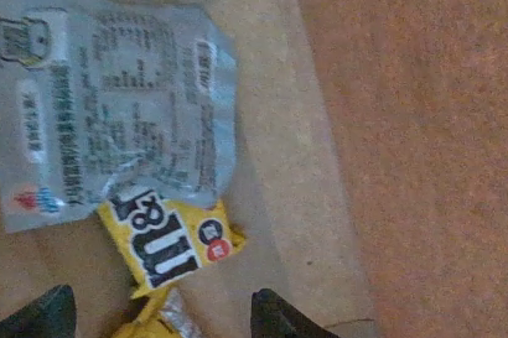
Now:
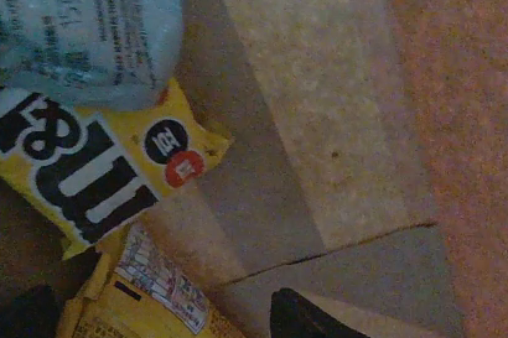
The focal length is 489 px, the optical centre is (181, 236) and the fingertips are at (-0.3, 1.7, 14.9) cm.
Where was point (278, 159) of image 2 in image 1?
[273, 258]
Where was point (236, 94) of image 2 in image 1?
[253, 215]
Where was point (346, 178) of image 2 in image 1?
[315, 280]
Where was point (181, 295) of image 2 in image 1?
out of view
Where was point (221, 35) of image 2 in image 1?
[249, 181]
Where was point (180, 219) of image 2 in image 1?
[204, 291]
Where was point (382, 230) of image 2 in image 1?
[337, 321]
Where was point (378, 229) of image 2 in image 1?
[335, 319]
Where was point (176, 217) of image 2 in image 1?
[202, 289]
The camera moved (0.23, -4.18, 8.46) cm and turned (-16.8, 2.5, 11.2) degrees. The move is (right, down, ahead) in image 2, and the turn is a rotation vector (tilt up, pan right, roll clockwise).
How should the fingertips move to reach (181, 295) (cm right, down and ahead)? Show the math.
Same point in image 1: out of view, so can't triangulate
Depth by eye: about 16.8 cm
Right of the camera = (x - centre x) * depth / focal length = (181 - 181) * 16.8 / 489 = 0.0 cm
Down from the camera = (y - centre y) * depth / focal length = (295 - 236) * 16.8 / 489 = 2.0 cm
Offset = (right, down, depth) - fingertips = (0.0, 2.0, 16.8) - (-0.3, 1.7, 14.9) = (0.3, 0.3, 1.9) cm
Between the fingers? maybe
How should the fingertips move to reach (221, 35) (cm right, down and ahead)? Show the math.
Same point in image 1: (249, 181)
Lens distortion: too large to triangulate
Depth by eye: about 13.9 cm
Right of the camera = (x - centre x) * depth / focal length = (221 - 181) * 13.9 / 489 = 1.1 cm
Down from the camera = (y - centre y) * depth / focal length = (35 - 236) * 13.9 / 489 = -5.7 cm
Offset = (right, down, depth) - fingertips = (1.1, -5.7, 13.9) - (-0.3, 1.7, 14.9) = (1.4, -7.4, -1.0) cm
Between the fingers? no
